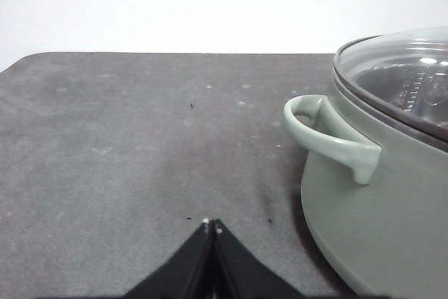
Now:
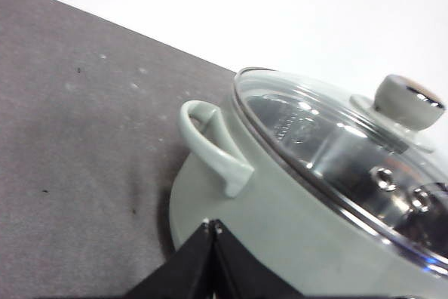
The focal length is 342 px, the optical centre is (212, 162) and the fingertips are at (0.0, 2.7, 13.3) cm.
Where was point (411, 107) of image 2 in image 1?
out of view
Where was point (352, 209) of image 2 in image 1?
out of view
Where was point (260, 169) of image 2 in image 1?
[390, 146]
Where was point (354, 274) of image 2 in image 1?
out of view
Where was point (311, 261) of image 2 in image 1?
out of view
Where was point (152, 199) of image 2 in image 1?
[285, 205]
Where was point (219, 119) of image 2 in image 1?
[328, 107]
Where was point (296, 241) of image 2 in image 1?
out of view
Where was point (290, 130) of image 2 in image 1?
[420, 93]
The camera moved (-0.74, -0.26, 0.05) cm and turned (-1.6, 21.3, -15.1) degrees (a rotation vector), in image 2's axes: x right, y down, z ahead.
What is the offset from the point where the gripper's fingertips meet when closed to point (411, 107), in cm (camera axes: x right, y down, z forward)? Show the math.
In image 1: out of view, so can't triangulate
Depth by eye ≈ 23.7 cm
Right of the camera = (x - centre x) × depth / focal length = (411 - 212) × 23.7 / 342 = 13.8 cm
Down from the camera = (y - centre y) × depth / focal length = (107 - 162) × 23.7 / 342 = -3.8 cm
From the fingertips = (right, down, depth) - fingertips = (13.8, -3.8, 23.7) - (0.0, 2.7, 13.3) = (13.8, -6.5, 10.4) cm
Between the fingers? no
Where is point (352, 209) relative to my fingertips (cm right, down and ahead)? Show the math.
In image 1: out of view, so can't triangulate
Depth by eye ≈ 17.4 cm
Right of the camera = (x - centre x) × depth / focal length = (352 - 212) × 17.4 / 342 = 7.1 cm
Down from the camera = (y - centre y) × depth / focal length = (209 - 162) × 17.4 / 342 = 2.4 cm
From the fingertips = (right, down, depth) - fingertips = (7.1, 2.4, 17.4) - (0.0, 2.7, 13.3) = (7.1, -0.3, 4.1) cm
Between the fingers? no
